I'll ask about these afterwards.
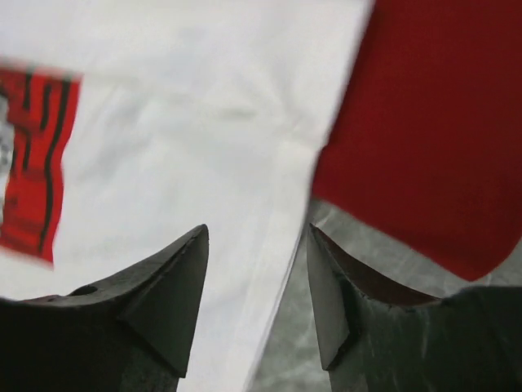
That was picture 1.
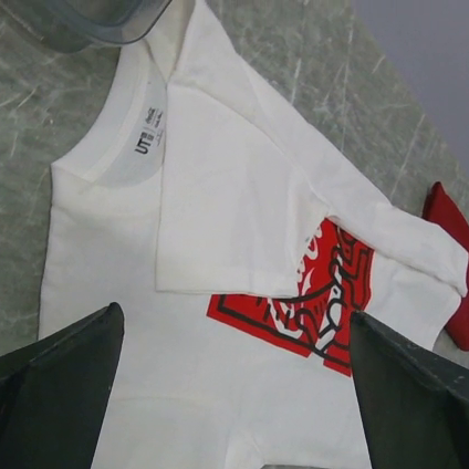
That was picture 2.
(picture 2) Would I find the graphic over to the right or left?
right

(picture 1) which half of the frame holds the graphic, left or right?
left

